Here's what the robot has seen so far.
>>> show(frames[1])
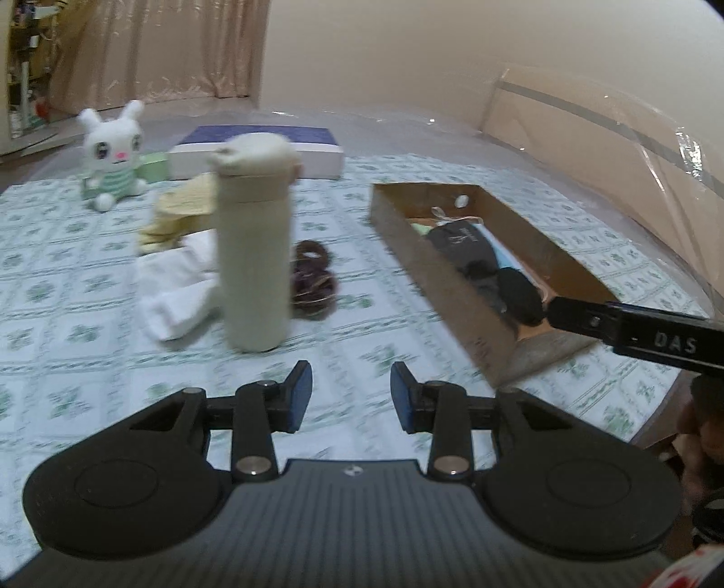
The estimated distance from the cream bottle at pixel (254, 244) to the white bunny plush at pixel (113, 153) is 42.1 centimetres.
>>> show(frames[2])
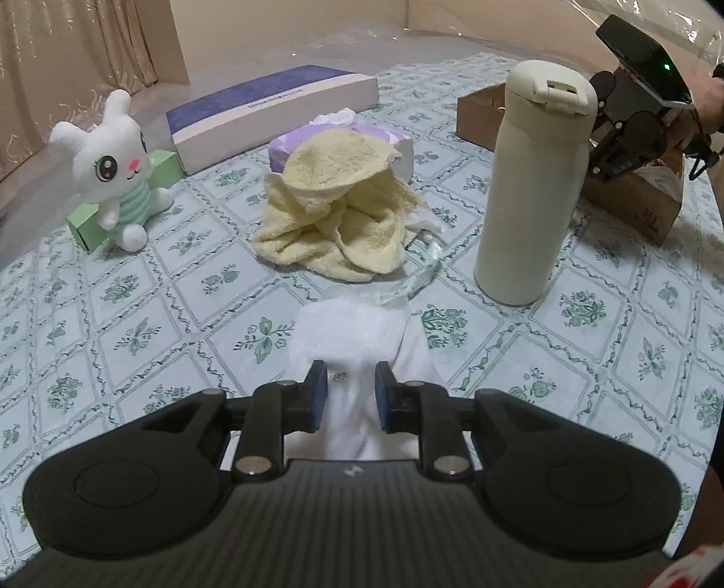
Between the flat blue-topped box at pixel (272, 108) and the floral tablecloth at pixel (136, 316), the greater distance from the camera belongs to the flat blue-topped box.
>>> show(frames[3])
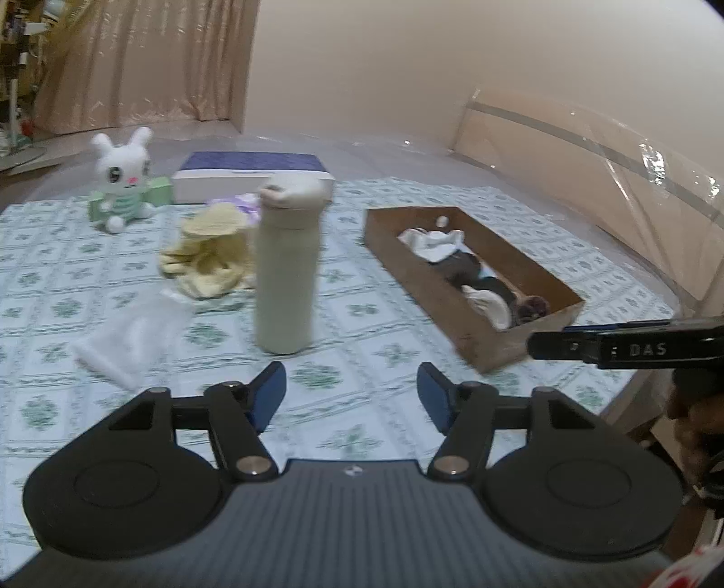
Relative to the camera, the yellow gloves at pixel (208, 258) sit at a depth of 42.6 centimetres.
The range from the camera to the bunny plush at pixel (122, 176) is 46.6 centimetres.
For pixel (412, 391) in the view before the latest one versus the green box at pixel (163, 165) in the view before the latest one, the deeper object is the green box at pixel (163, 165) in the view before the latest one.
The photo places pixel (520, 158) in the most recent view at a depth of 144.4 centimetres.
